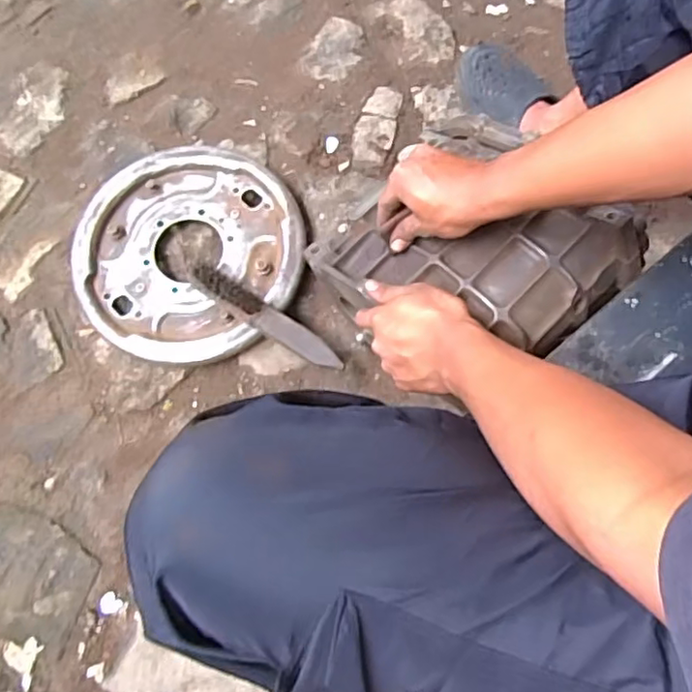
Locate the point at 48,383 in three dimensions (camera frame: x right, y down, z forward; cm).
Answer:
(-37.1, 4.6, 78.3)

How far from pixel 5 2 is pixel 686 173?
106.1 centimetres

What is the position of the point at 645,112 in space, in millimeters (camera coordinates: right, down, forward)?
(191, -149, 389)

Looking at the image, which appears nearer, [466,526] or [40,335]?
[466,526]

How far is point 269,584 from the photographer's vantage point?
0.301 m

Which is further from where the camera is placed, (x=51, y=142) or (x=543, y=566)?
(x=51, y=142)

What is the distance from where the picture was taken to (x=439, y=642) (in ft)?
0.988

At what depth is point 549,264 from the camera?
593mm

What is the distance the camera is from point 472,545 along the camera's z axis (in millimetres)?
312

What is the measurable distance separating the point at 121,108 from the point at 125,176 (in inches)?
6.48

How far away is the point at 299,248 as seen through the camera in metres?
0.783

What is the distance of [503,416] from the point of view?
1.208ft

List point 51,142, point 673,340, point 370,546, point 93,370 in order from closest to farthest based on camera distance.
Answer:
point 370,546, point 673,340, point 93,370, point 51,142

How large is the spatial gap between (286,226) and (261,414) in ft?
1.673

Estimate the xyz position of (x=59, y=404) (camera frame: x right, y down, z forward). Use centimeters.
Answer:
(-35.6, 7.1, 78.1)

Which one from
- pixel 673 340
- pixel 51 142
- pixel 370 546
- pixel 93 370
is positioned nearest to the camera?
pixel 370 546

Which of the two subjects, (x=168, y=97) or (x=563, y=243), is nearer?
(x=563, y=243)

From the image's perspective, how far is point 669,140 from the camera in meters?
0.382

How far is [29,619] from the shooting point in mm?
707

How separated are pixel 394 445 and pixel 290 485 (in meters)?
0.074

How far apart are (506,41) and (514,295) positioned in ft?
1.827

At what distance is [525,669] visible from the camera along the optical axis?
308 millimetres

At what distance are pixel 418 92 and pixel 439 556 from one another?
2.519 feet
